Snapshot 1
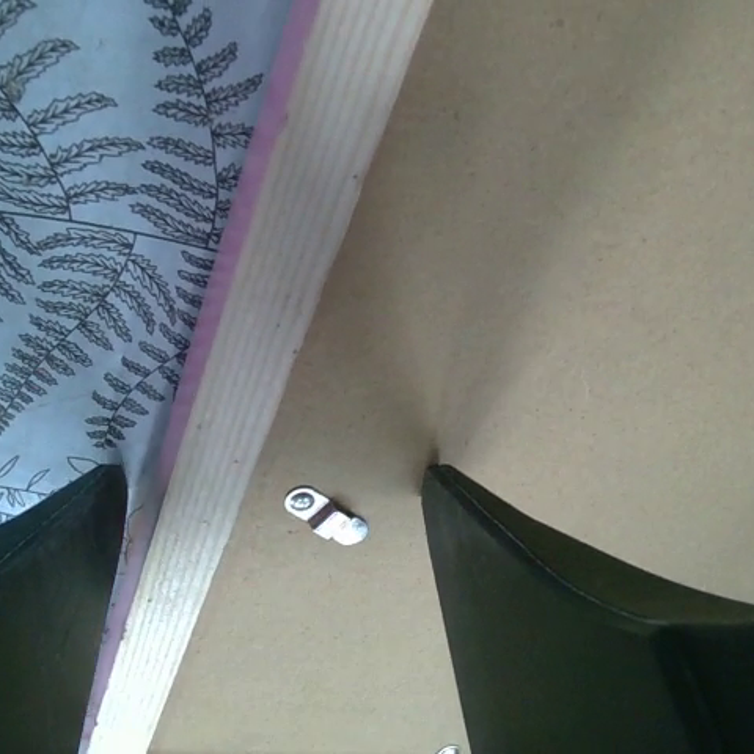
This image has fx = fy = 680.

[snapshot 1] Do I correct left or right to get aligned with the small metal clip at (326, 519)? right
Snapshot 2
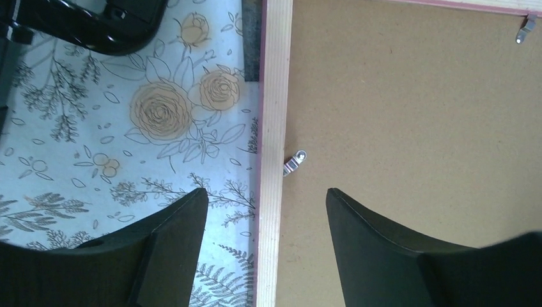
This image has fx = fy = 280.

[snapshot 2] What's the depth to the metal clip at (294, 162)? approx. 204 mm
